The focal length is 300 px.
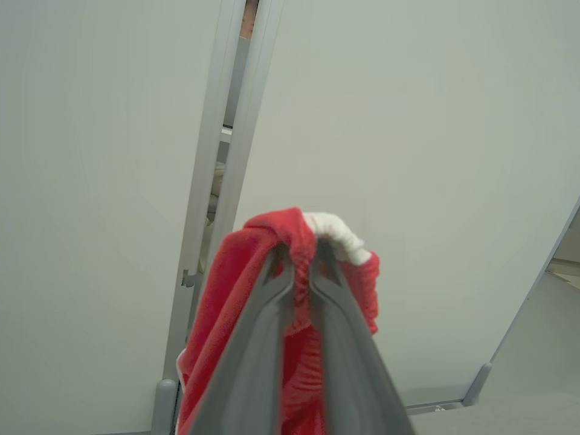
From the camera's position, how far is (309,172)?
57.5 centimetres

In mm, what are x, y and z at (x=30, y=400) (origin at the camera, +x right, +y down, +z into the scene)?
(-546, 382, 568)

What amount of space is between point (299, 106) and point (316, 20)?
5.03 inches

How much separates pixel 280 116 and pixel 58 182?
1.243ft

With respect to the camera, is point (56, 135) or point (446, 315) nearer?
point (56, 135)

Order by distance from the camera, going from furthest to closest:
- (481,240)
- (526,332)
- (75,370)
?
(526,332)
(481,240)
(75,370)

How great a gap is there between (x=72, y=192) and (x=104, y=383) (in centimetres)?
41.9

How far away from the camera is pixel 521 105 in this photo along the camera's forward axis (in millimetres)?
642

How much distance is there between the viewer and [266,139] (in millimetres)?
535

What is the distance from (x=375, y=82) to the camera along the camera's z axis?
548 millimetres

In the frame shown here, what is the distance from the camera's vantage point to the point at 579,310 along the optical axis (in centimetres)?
232.9

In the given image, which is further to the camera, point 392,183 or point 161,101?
point 392,183

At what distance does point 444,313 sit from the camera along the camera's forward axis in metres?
0.814

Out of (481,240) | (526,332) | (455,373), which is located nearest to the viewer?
(481,240)

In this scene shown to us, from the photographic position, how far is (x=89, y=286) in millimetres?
540

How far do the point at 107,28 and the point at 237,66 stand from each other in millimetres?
185

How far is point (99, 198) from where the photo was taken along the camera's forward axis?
19.64 inches

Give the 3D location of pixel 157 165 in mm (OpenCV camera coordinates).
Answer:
(-224, -88, 506)

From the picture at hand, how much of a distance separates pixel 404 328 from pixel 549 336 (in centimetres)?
178.8

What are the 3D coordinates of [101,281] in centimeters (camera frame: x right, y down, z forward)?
(-35.4, 11.9, 54.4)

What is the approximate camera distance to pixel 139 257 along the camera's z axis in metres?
0.550

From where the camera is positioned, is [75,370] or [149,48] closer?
[149,48]

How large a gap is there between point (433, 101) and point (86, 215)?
0.671 m
